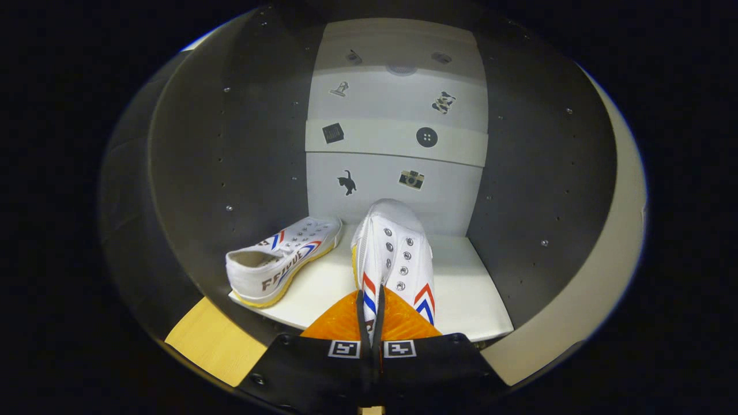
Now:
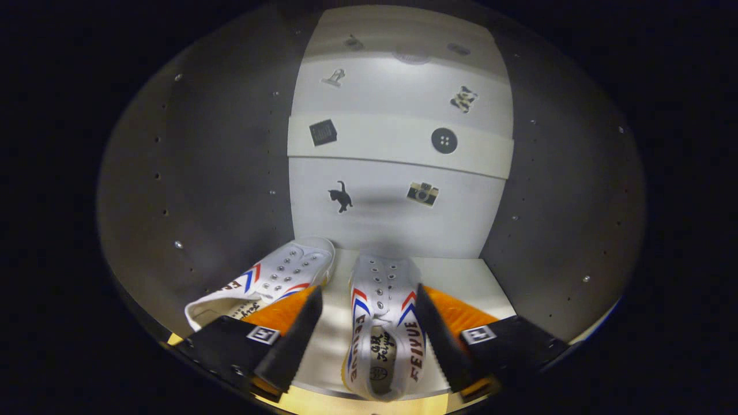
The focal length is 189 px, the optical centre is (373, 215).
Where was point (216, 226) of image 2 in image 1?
[254, 199]
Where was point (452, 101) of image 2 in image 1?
[433, 105]
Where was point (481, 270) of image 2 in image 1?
[464, 246]
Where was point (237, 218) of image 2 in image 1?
[268, 195]
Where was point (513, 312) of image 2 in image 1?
[490, 281]
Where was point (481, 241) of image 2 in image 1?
[466, 221]
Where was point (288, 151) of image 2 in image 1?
[306, 148]
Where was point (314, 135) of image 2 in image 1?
[326, 135]
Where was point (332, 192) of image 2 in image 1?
[340, 179]
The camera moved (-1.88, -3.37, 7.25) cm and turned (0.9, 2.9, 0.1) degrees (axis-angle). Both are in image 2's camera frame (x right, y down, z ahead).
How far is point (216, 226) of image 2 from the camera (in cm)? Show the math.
Same point in image 1: (254, 199)
Lens distortion: too large to triangulate
Depth by eye ≈ 13.5 cm
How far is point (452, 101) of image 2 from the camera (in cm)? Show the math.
Same point in image 1: (433, 105)
Lens distortion: too large to triangulate
Depth by eye ≈ 20.3 cm
